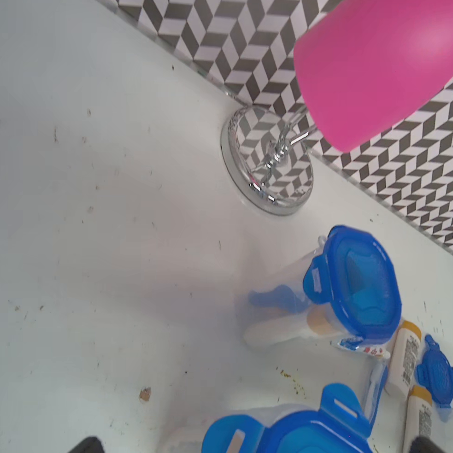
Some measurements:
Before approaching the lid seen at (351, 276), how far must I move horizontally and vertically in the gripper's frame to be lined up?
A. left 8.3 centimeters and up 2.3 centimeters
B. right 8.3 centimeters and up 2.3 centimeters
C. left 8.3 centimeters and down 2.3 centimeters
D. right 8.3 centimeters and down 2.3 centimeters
D.
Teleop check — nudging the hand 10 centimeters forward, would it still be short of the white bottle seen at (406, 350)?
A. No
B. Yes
B.
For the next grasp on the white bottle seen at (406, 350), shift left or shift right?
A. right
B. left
A.
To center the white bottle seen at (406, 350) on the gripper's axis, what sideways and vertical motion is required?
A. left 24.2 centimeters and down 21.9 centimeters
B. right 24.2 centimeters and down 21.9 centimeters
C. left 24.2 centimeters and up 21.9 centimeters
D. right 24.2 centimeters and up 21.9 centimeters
B.
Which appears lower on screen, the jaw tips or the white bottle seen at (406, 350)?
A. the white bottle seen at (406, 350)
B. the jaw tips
B.
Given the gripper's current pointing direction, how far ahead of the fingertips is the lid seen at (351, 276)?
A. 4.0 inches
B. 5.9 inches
B.
